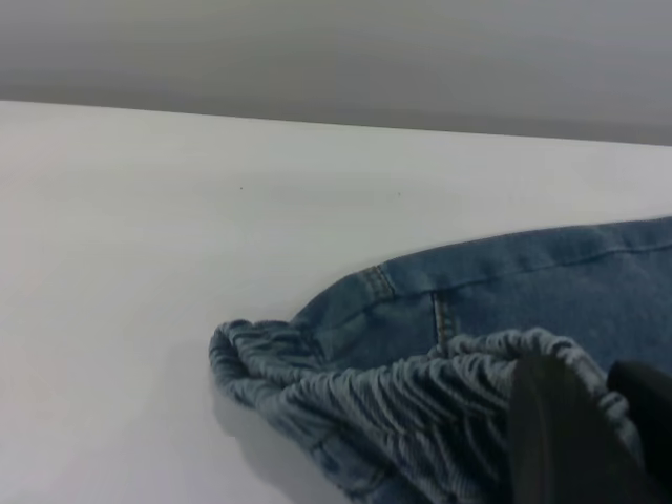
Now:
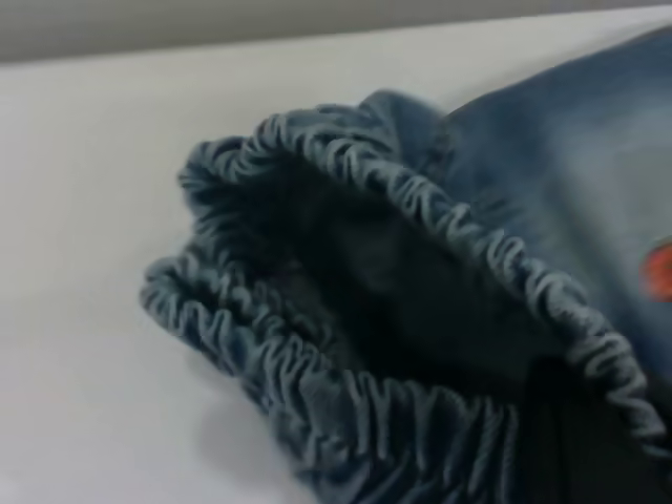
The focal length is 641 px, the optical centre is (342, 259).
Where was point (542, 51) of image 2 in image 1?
out of view
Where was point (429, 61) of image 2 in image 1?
[593, 166]
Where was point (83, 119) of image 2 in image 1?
[305, 167]
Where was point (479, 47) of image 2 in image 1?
[637, 163]
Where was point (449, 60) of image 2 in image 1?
[611, 168]
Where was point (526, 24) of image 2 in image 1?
out of view
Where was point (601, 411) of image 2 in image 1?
on the gripper
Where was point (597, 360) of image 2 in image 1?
on the gripper
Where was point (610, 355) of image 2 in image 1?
on the gripper
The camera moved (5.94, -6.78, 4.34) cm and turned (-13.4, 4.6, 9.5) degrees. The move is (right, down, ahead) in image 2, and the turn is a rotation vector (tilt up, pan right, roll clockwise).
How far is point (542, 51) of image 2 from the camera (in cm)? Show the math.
Match in image 1: out of view, so can't triangulate
Depth by eye ≈ 35.6 cm
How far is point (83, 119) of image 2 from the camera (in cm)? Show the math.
Match in image 1: (305, 167)
Lens distortion: small
With the camera's turn undone = (305, 167) rotated by (13.4, -4.6, -9.5) degrees = (220, 17)
Disparity in x = 220 − 83 = 137 px
Pixels from centre = 220 − 342 = -122 px
Depth = (focal length × move right − pixels from centre × move ahead) ÷ disparity = (641 × 5.94 − (-122) × 4.34) ÷ 137 = (3807.54 − (-529.48)) ÷ 137 = 4337.02 ÷ 137 = 31.7 cm
